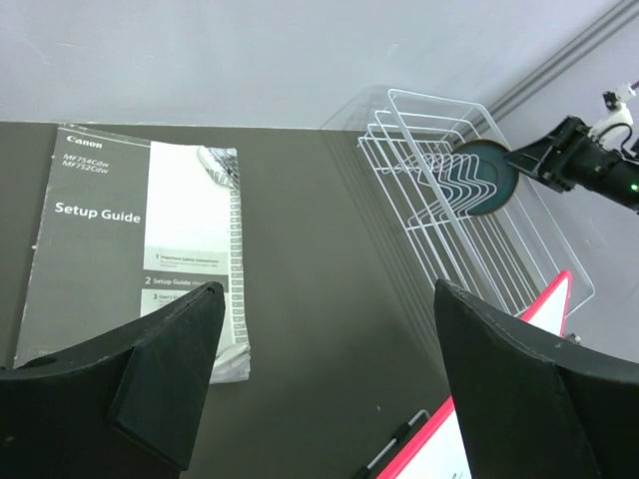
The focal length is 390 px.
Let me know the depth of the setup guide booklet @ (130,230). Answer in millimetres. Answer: Roughly 374 millimetres.
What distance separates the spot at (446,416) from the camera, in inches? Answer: It's 9.0 inches away.
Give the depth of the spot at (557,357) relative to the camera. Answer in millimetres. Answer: 76 millimetres from the camera.
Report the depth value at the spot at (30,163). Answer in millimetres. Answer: Close to 358 millimetres.
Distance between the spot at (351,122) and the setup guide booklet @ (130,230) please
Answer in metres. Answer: Looks like 0.404 metres.
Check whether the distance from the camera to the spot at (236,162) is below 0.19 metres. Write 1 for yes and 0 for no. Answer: 0
